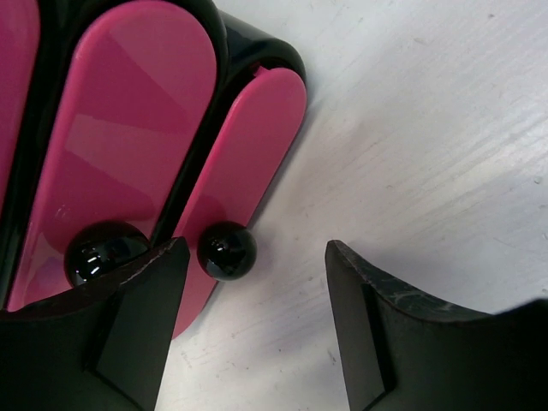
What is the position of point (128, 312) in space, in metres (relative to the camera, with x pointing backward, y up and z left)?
(-0.089, -0.028, 0.037)

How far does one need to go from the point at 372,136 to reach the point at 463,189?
4.7 centimetres

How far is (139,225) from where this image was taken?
140 mm

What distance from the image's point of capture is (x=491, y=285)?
13.2 centimetres

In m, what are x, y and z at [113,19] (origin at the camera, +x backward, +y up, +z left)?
(-0.089, 0.051, 0.041)

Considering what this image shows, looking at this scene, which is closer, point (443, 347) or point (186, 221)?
point (443, 347)

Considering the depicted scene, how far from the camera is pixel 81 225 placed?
121 mm

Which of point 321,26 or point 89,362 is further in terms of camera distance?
point 321,26

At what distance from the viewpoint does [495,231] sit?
13.1 centimetres

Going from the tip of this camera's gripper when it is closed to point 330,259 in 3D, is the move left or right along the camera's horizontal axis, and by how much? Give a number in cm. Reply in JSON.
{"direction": "right", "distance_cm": 3.1}

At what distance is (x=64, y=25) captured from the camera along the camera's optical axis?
0.08 meters

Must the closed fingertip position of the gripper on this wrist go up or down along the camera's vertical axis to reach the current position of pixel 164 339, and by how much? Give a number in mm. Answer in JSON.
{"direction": "down", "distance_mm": 30}

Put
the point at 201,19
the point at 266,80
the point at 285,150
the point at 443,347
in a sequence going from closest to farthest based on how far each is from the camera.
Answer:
the point at 443,347 < the point at 201,19 < the point at 266,80 < the point at 285,150

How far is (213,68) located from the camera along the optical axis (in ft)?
0.39

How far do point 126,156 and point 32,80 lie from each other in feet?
0.12

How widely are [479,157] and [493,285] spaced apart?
0.168 feet

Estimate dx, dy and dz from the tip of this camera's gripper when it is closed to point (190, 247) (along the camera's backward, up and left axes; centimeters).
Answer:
(-1.7, -0.3, 3.3)

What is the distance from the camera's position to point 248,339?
20.8cm

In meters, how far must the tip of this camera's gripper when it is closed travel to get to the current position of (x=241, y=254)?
0.02

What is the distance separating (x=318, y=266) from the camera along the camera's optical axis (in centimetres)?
17.9

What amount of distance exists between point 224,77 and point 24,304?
113mm

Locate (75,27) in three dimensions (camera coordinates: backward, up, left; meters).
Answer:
(-0.085, 0.047, 0.049)

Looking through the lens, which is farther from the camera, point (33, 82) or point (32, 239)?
point (32, 239)

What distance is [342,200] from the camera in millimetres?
170

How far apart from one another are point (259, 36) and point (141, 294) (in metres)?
0.11

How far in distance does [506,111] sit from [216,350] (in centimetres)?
20.8

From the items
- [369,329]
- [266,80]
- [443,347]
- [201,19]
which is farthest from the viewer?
[266,80]
